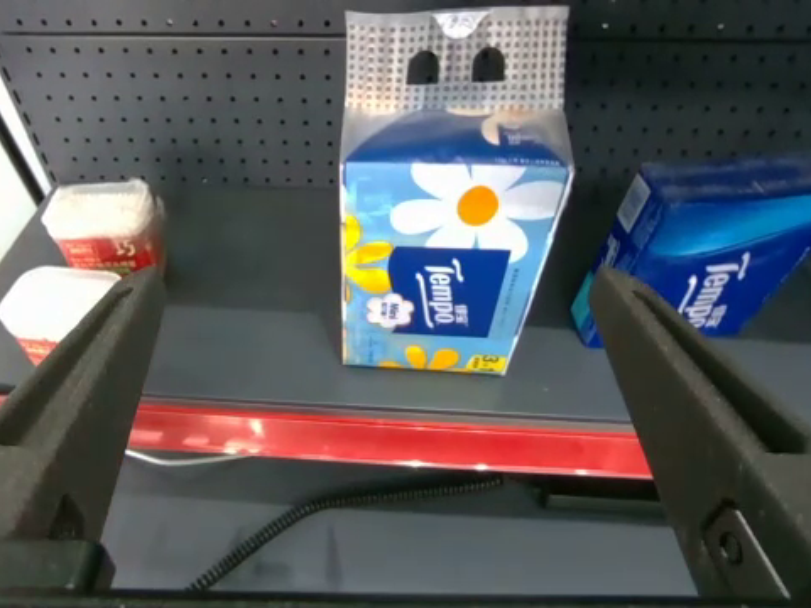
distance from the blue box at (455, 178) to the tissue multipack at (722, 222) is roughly 20.7cm
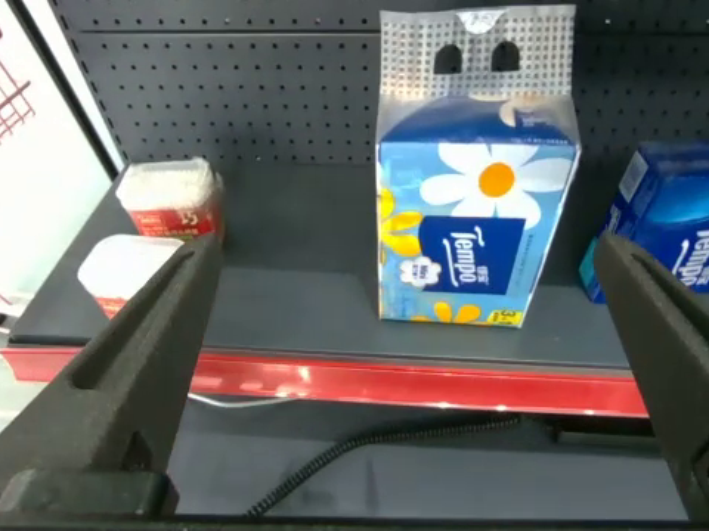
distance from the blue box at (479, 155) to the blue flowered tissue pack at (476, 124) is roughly 2.1cm
